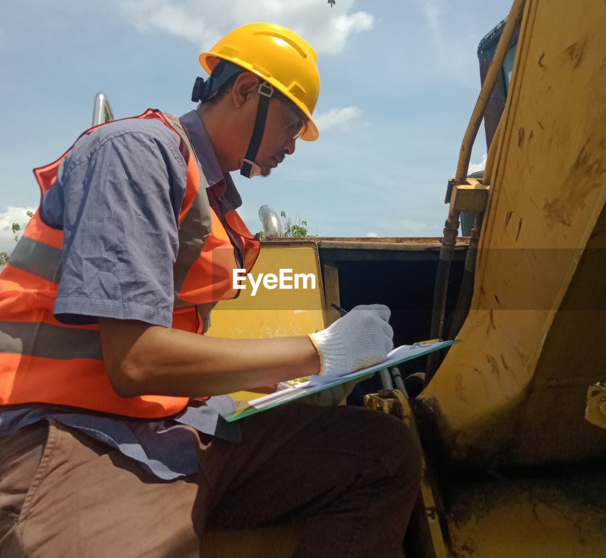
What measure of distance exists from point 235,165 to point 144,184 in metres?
0.52

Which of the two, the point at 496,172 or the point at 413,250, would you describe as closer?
the point at 496,172

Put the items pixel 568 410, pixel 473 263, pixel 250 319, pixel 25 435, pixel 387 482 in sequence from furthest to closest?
pixel 250 319
pixel 473 263
pixel 568 410
pixel 387 482
pixel 25 435

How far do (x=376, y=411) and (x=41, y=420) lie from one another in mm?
702

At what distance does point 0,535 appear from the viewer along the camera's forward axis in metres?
0.83

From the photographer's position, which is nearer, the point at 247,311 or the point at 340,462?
the point at 340,462

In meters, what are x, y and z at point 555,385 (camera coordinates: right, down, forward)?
(0.63, 0.26, 1.26)

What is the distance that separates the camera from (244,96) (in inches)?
53.6

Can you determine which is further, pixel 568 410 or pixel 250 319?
pixel 250 319

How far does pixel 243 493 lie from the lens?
3.67ft

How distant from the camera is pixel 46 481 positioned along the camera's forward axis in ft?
2.77

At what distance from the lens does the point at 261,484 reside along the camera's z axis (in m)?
1.11

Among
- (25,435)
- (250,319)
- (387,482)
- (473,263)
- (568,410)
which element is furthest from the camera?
(250,319)

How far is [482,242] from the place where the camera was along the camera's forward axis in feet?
5.18

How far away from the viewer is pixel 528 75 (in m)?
1.36

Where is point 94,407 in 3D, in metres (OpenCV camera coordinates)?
(-0.38, 0.23, 0.92)

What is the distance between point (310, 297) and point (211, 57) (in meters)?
1.05

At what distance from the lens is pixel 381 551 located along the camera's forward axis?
1.04 meters

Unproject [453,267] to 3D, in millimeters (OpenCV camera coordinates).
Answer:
(771, -61, 2598)

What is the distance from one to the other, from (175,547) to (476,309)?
3.61ft

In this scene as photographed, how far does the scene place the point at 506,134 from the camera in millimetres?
1446

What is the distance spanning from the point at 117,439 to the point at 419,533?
0.81 m

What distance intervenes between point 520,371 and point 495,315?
21 cm
